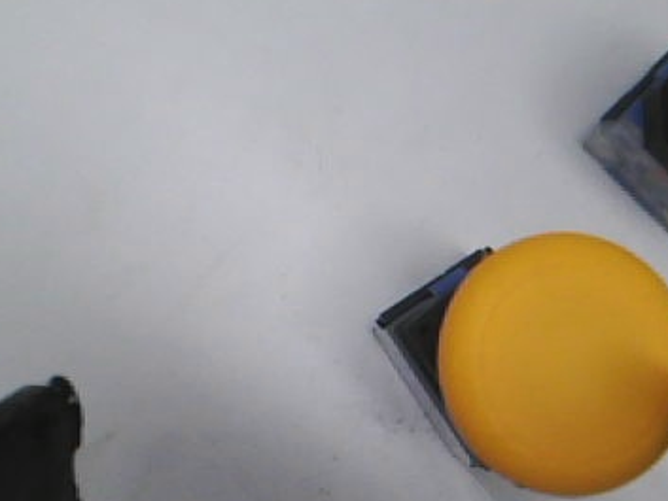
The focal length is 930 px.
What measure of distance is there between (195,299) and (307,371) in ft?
0.095

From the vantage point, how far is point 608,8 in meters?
0.222

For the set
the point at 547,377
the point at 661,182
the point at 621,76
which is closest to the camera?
the point at 547,377

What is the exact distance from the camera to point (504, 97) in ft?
0.710

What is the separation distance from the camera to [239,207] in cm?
20.8

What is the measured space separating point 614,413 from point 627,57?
0.116 metres

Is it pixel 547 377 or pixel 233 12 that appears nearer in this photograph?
pixel 547 377

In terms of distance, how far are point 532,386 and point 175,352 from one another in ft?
0.307

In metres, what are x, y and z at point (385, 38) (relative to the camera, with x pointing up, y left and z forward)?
(0.050, -0.012, 0.216)

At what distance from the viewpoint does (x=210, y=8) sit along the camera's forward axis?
214 mm

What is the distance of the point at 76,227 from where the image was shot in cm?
20.5

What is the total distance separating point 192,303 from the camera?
20.4 centimetres

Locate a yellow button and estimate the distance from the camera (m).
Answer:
(564,362), 0.134 m

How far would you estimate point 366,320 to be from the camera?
20.7 cm

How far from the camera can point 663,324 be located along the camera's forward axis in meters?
0.135

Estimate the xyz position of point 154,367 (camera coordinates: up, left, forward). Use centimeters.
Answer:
(-2.5, 3.8, 20.2)

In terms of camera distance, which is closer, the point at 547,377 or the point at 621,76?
the point at 547,377

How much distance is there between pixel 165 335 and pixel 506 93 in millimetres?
96
